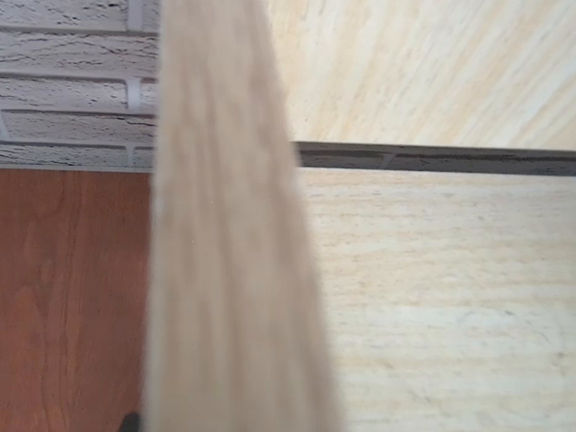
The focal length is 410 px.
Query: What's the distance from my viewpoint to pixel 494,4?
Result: About 4.6 in.
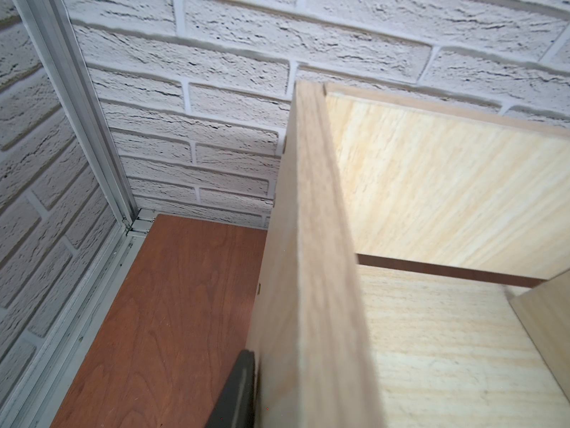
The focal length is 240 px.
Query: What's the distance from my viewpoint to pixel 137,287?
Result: About 15.2 in.
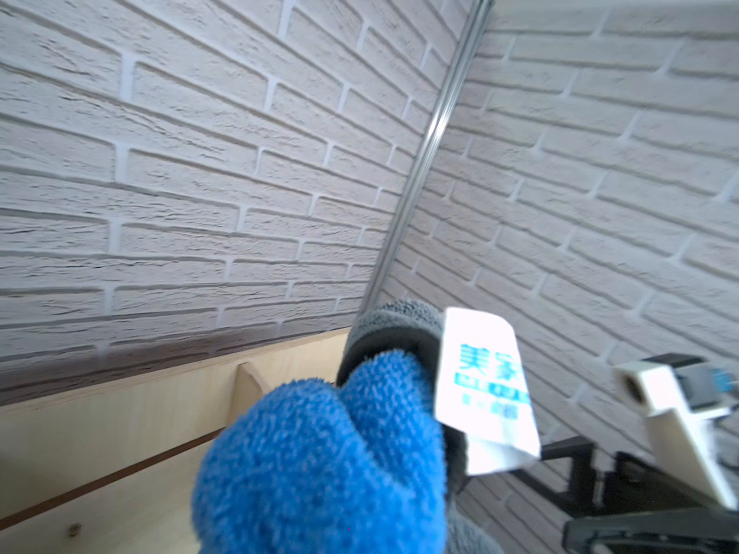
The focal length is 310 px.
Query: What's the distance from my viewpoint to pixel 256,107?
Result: About 18.5 in.
